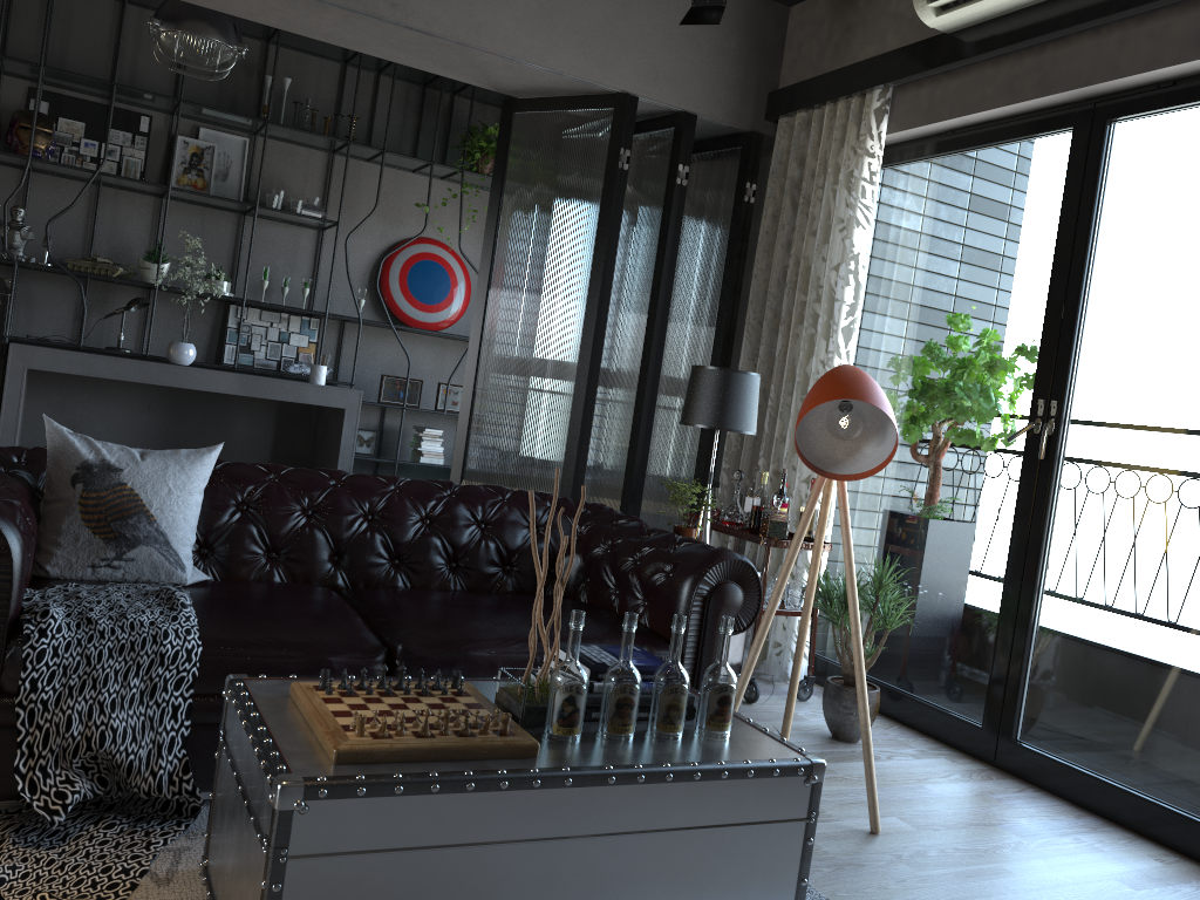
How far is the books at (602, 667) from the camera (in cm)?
263.4
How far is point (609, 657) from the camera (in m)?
2.618
